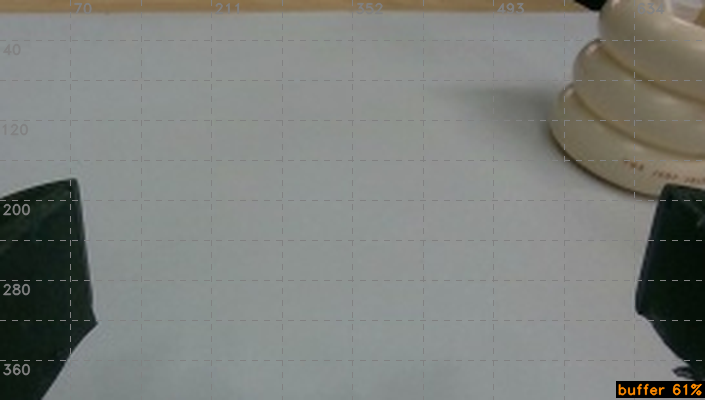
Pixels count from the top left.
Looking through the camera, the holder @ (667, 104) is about 31.1cm away.
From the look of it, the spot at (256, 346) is 19.7cm from the camera.
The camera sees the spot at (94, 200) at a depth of 22.9cm.
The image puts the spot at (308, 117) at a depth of 32.2cm.
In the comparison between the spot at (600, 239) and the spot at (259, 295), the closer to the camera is the spot at (259, 295).
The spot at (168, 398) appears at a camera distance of 17.4cm.
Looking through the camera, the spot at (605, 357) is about 24.0cm away.
